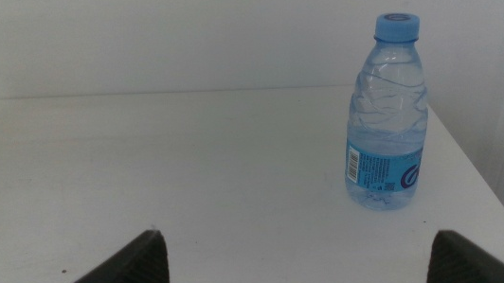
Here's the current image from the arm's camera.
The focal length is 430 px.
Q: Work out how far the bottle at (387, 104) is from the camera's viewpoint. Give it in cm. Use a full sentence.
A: The distance from the camera to the bottle at (387, 104) is 33.9 centimetres.
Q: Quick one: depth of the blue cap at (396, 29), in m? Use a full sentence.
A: The blue cap at (396, 29) is at a depth of 0.309 metres.
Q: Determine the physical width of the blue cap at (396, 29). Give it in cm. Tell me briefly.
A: Width-wise, the blue cap at (396, 29) comes in at 2.9 centimetres.
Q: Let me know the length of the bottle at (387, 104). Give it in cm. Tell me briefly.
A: The length of the bottle at (387, 104) is about 17.0 centimetres.
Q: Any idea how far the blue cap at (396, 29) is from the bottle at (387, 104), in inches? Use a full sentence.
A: The real-world distance between the blue cap at (396, 29) and the bottle at (387, 104) is approximately 2.3 inches.
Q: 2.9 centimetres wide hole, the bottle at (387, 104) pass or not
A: No.
